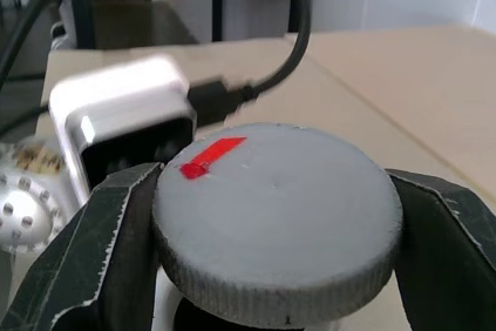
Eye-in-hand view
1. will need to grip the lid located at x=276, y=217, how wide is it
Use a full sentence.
The physical width of the lid located at x=276, y=217 comes out to 0.046 m.
